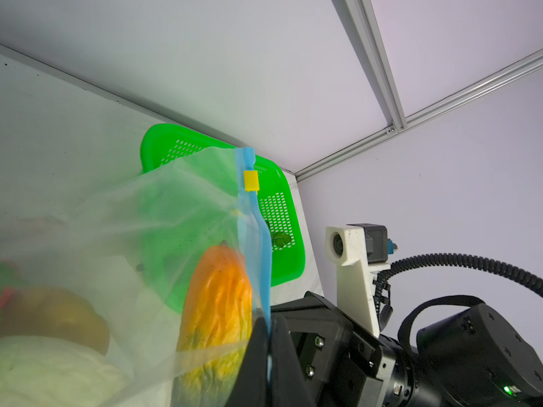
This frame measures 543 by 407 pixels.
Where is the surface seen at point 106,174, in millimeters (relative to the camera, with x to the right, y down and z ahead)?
(-251, -41, 350)

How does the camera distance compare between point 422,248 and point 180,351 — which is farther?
point 422,248

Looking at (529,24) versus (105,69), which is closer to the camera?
(105,69)

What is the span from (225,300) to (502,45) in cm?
77.7

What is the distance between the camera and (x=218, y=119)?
0.54 m

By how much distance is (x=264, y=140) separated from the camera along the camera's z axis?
662mm

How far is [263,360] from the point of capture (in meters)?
0.07

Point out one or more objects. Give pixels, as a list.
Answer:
- thin light blue zipper strip [257, 254]

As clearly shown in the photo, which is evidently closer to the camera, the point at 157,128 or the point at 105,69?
the point at 157,128

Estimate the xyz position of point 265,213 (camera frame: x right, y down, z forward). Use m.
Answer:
(-0.016, 0.025, 0.605)

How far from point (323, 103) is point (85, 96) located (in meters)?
0.48

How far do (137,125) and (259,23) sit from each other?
0.27 m

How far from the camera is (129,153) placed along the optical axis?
1.273 feet

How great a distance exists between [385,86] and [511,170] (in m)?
0.41

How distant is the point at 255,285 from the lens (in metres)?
0.09

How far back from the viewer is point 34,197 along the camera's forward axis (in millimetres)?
277

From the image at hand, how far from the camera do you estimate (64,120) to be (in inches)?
12.87

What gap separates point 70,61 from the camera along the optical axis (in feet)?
1.15
